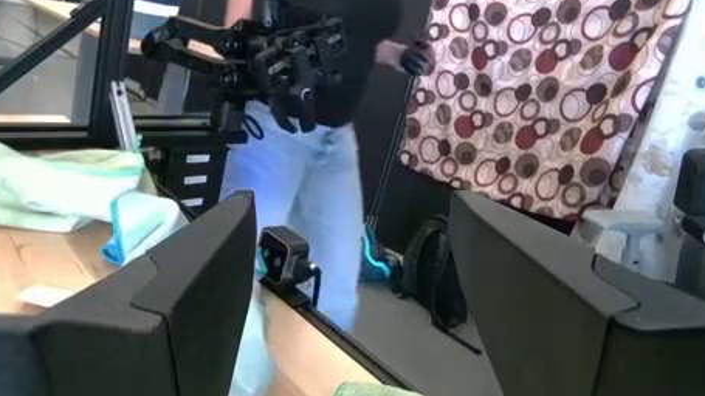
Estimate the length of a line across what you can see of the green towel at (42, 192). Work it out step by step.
Real size ~ 7.8 cm
Opposite edges: (40, 229), (45, 156)
Apparent size = sqrt((45 - 40)**2 + (229 - 156)**2) = 73 px
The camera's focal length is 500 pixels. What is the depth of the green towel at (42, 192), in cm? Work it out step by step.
Depth = focal length * real size / apparent size = 500 * 7.8 / 73 = 53.4 cm
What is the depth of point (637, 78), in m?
1.802
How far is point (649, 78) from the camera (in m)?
1.781
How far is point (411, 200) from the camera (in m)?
2.597
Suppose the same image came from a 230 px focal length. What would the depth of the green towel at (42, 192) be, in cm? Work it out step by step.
Depth = focal length * real size / apparent size = 230 * 7.8 / 73 = 24.6 cm
